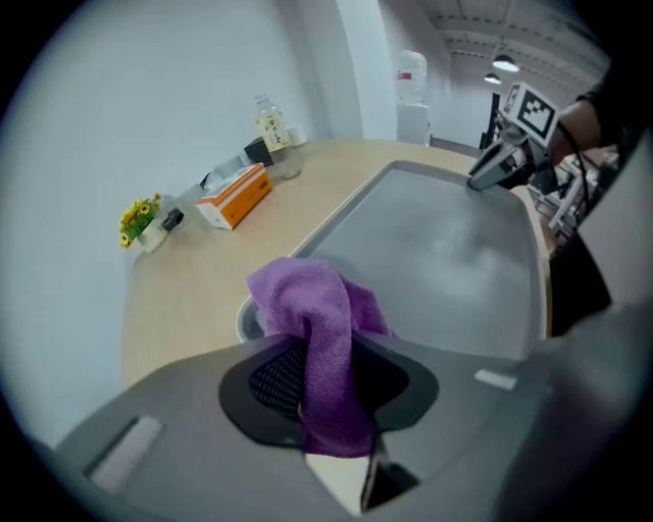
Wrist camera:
what depth is the surface at (450,306) at
[1] 114 mm
[2] 40 mm
[3] 68 mm
1
Which one is farther, camera-wise: the tray at (460,255) or the cloth at (327,337)?
[1] the tray
[2] the cloth
1
quick q: the surface at (306,123) under 2000 mm from the cam?
[1] No
[2] Yes
2
Estimate the camera's range to the surface at (246,267).
[1] 213 mm
[2] 122 mm
1
